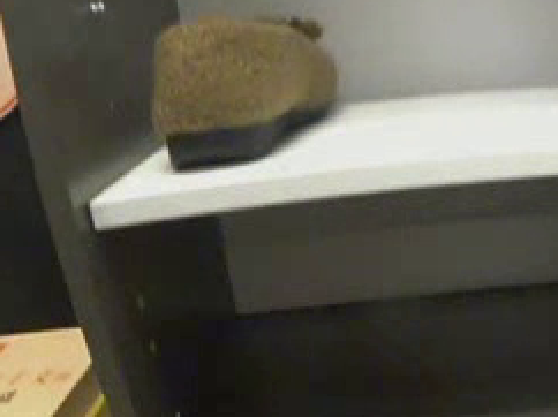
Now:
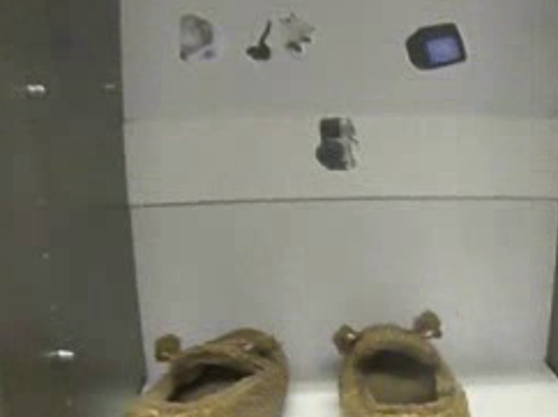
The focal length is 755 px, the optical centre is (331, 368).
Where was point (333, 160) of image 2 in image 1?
out of view
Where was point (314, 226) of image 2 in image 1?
out of view
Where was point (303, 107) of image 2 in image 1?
out of view
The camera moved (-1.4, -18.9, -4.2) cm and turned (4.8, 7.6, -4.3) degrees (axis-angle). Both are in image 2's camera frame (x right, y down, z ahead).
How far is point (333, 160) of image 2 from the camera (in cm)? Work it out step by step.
Same point in image 1: out of view, so can't triangulate
Depth by eye ≈ 56.6 cm
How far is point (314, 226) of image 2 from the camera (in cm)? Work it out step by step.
Same point in image 1: out of view, so can't triangulate
Depth by eye ≈ 58.5 cm
